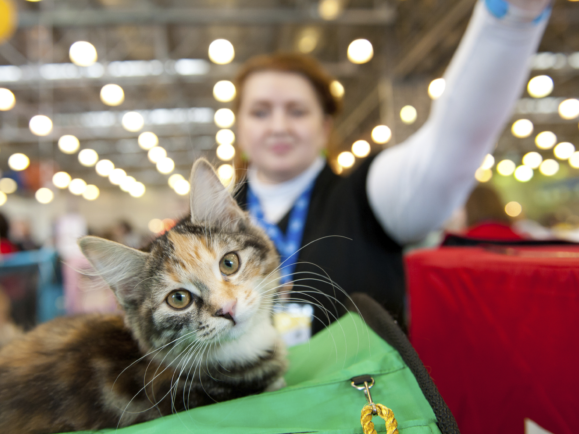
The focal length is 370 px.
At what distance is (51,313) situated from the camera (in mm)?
3582

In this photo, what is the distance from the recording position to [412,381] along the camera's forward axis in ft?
1.82

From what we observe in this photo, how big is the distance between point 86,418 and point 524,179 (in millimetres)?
17740

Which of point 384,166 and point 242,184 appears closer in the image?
point 242,184

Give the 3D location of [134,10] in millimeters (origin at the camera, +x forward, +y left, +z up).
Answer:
(6035, 2531, 3353)

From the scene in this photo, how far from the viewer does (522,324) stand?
2.35 ft

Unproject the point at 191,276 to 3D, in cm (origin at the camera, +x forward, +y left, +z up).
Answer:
(71, 19, -11)

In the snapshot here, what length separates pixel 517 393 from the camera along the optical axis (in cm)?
73

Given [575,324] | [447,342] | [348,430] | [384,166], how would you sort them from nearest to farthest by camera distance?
[348,430], [575,324], [447,342], [384,166]

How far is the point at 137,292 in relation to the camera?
0.74 m

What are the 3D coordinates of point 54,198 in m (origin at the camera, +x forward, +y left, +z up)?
(15.09, 9.79, 0.78)

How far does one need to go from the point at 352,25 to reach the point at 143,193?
43.5 feet

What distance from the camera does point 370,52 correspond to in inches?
183

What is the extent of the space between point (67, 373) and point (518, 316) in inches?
33.8

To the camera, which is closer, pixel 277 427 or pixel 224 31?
pixel 277 427

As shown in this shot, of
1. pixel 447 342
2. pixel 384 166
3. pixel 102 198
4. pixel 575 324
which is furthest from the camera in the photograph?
pixel 102 198

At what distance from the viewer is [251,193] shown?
1.44m

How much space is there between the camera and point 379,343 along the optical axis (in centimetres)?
62

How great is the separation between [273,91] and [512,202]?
18695 mm

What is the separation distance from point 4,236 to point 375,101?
8.12m

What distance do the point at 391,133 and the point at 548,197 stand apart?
1245 cm

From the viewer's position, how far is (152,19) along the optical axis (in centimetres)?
585
